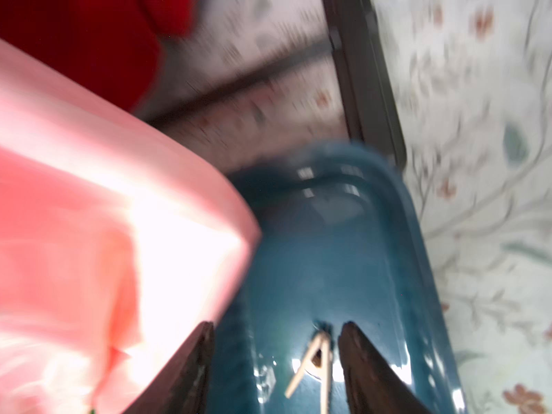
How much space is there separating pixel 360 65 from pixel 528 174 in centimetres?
14.1

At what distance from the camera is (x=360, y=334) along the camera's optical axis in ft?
0.277

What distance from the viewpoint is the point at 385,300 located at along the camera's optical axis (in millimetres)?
182

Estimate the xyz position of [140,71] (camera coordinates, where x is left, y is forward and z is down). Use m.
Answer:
(0.132, 0.227, -0.123)

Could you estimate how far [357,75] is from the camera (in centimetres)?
17.6

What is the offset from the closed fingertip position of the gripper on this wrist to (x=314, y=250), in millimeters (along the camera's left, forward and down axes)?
(-33, 112, -13)

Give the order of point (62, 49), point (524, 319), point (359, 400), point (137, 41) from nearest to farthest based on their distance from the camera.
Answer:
point (359, 400), point (524, 319), point (62, 49), point (137, 41)

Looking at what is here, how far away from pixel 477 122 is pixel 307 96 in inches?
5.58

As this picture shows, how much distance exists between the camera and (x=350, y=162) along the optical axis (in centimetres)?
15.2

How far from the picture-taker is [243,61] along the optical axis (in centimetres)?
26.4

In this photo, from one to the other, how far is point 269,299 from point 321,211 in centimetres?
9.0

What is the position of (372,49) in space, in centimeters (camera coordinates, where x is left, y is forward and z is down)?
(-7.4, 17.5, -11.2)

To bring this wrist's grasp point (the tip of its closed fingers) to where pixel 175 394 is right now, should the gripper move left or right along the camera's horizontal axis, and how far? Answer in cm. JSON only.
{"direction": "left", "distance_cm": 2.7}

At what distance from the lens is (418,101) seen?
0.631 feet

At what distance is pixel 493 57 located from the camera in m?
0.176

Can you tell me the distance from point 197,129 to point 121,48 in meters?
0.096

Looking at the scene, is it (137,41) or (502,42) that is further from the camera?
(137,41)

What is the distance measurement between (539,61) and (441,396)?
22.6 centimetres

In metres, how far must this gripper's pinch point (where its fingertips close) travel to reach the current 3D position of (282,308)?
0.122

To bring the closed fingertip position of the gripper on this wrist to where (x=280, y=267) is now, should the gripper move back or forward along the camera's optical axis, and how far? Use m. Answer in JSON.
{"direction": "forward", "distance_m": 0.122}

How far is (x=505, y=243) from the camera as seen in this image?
16.2 centimetres

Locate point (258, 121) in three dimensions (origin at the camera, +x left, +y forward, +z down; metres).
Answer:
(0.019, 0.248, -0.086)

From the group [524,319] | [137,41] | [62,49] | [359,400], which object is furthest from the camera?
[137,41]

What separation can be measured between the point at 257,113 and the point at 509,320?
10.31 inches

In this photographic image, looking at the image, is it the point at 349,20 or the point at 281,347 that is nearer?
the point at 349,20

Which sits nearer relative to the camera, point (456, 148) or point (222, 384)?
point (456, 148)

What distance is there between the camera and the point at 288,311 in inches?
8.29
